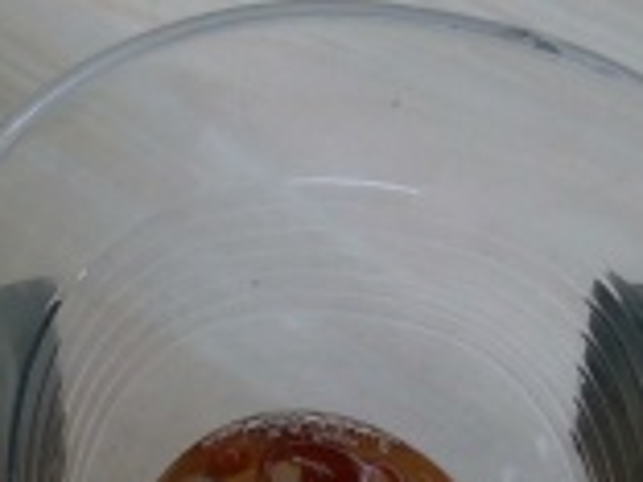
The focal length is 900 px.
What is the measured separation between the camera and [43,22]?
21.9 cm

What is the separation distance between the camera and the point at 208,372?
13.9 centimetres

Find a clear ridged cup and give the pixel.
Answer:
(381, 405)

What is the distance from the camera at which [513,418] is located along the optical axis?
0.138 metres

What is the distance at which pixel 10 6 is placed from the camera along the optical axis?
0.222 meters
